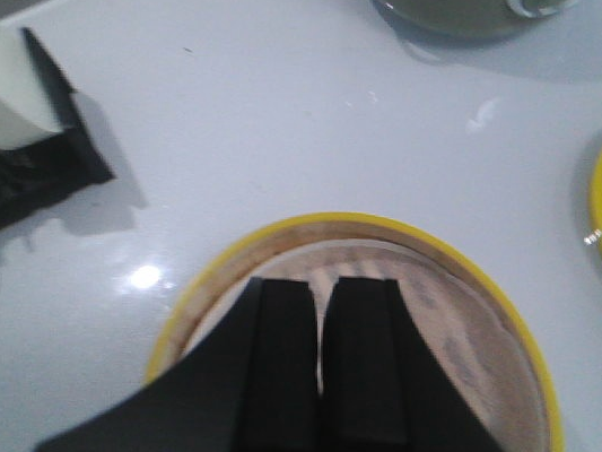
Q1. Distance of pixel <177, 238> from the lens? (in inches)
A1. 18.4 in.

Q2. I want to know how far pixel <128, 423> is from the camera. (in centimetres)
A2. 7.1 cm.

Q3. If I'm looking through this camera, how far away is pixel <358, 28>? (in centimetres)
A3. 54.5 cm.

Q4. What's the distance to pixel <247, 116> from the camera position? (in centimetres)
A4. 51.2 cm.

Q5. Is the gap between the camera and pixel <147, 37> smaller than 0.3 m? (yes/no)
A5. No.

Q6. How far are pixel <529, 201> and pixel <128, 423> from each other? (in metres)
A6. 0.441 m.

